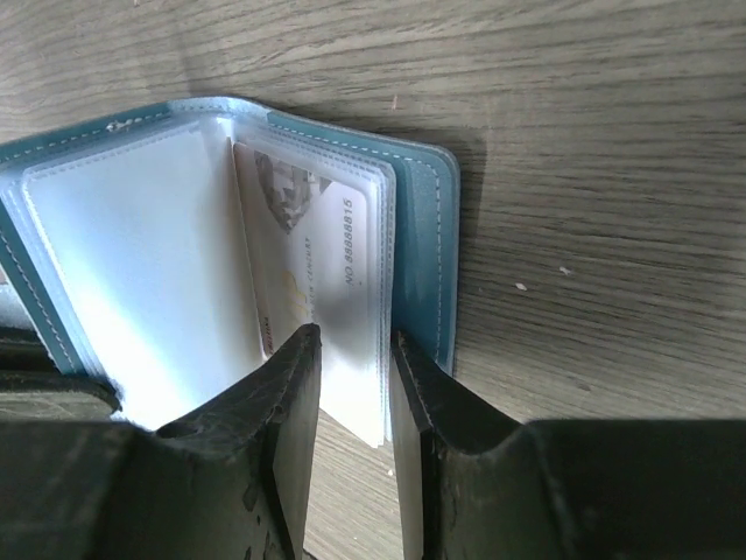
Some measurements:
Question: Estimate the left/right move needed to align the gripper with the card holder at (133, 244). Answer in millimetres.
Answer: Left 62 millimetres

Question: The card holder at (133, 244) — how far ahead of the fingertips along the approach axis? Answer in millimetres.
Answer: 16 millimetres

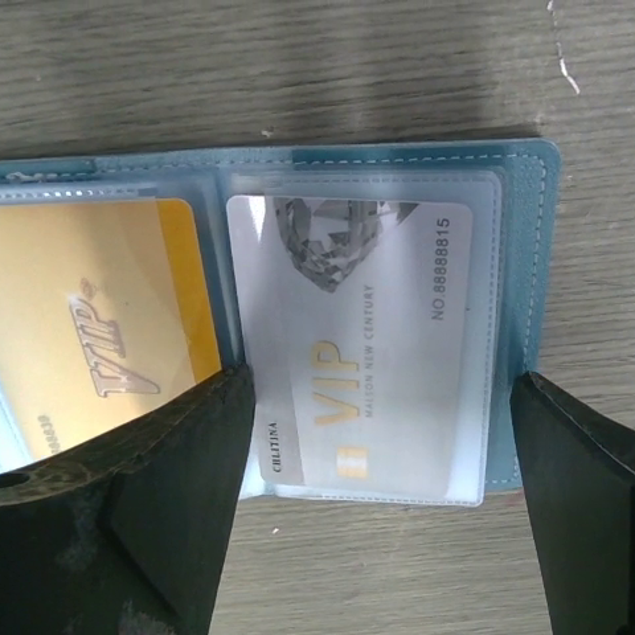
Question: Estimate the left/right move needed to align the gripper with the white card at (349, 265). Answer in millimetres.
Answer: Left 7 millimetres

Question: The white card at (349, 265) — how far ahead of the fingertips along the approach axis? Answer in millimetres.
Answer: 9 millimetres

